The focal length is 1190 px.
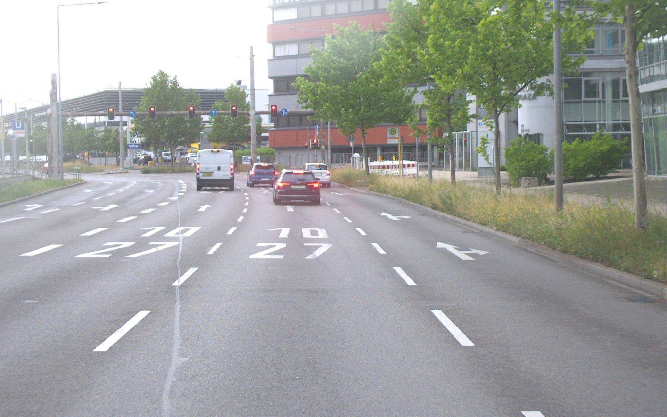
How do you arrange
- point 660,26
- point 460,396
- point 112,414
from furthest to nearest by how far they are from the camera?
point 660,26
point 460,396
point 112,414

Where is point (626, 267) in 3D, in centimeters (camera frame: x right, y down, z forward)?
(454, 96, 1832)

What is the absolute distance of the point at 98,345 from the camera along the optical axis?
10.7 meters

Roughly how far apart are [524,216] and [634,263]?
35.5ft

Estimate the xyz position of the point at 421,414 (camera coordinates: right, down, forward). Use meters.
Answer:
(0.60, 1.37, 7.84)

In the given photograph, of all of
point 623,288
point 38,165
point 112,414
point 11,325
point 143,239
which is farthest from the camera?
point 38,165

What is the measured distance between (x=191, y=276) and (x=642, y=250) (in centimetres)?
698

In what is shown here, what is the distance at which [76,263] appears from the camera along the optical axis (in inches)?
792

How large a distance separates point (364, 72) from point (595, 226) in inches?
2130

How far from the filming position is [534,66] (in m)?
38.2

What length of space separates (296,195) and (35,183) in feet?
63.4

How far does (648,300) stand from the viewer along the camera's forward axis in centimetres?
1519

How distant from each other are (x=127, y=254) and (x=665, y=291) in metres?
10.2

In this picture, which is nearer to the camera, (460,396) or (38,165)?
(460,396)

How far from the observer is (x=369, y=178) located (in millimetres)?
73273

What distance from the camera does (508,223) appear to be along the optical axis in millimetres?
29812

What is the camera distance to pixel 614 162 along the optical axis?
62.8m

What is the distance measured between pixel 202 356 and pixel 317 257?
37.7 ft

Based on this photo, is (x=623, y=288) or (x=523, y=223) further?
(x=523, y=223)

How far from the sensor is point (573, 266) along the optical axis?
803 inches

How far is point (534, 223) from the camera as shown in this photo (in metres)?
27.1

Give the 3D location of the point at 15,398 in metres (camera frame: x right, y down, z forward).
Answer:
(-2.20, 1.34, 8.29)

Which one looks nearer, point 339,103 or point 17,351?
point 17,351
